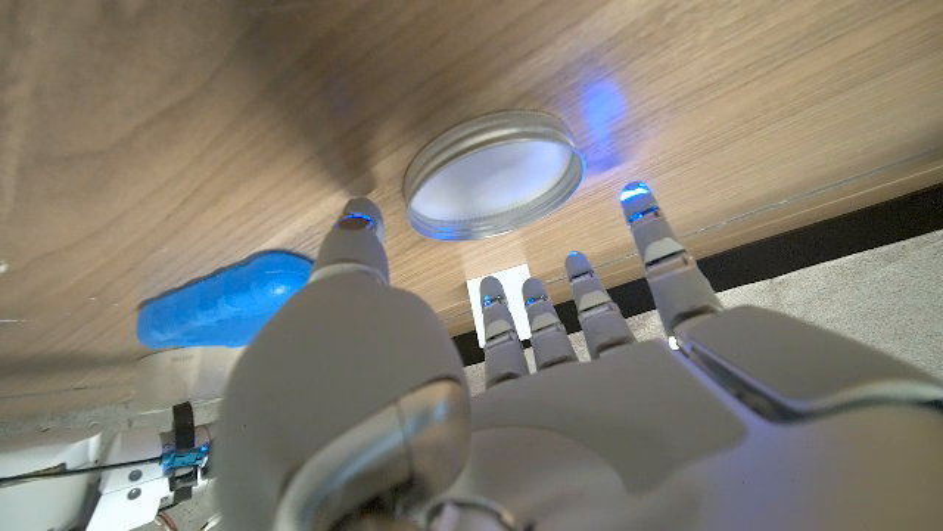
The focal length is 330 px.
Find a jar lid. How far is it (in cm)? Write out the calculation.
Pixel: (494, 174)
Edge pixels: (406, 203), (574, 147)
Size in the image = √((574 − 406)² + (203 − 147)²) = 177 px
True size ≈ 7.7 cm
Distance = focal length × true size ÷ size in the image = 330 × 7.7 ÷ 177 = 14.4 cm
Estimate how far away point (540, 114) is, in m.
0.13
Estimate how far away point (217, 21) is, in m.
0.07
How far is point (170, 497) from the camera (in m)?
0.28
